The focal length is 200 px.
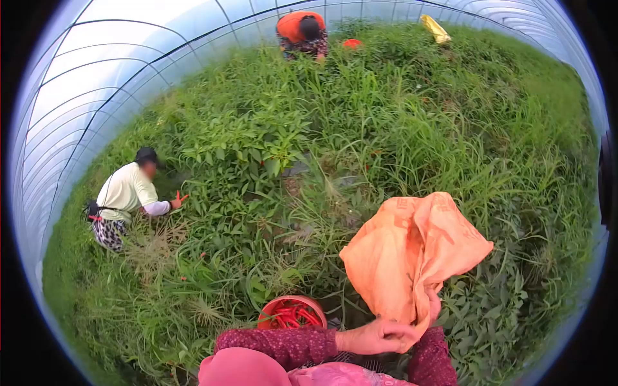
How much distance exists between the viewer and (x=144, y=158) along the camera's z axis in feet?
3.24

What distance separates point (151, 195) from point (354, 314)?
139.8 cm

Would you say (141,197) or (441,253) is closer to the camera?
(441,253)

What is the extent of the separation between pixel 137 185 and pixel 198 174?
52.6cm

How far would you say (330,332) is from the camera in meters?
0.27

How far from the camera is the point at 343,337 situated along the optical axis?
258 millimetres

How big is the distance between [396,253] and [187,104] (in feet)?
6.14

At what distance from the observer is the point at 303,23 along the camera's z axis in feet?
4.66

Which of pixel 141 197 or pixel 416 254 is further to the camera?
pixel 141 197

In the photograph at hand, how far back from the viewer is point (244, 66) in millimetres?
1520

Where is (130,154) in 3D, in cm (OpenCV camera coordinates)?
(-183.3, -26.1, 132.4)

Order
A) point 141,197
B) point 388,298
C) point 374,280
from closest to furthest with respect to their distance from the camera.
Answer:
point 388,298 → point 374,280 → point 141,197

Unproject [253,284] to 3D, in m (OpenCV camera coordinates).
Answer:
(-0.275, 0.469, 0.779)

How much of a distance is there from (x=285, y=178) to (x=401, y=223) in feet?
3.83

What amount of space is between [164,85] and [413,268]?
404.9 centimetres

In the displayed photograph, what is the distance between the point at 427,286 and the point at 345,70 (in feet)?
5.11

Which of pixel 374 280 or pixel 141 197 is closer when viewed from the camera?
pixel 374 280

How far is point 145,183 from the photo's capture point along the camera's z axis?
2.892 feet

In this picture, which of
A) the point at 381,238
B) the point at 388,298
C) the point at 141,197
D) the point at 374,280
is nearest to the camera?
the point at 388,298

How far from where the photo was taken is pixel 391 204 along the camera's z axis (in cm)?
75.9

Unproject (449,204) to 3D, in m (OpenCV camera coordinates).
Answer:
(0.475, 0.084, 0.573)

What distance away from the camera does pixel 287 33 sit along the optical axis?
162.3 centimetres

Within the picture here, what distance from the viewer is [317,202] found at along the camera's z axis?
0.96 metres
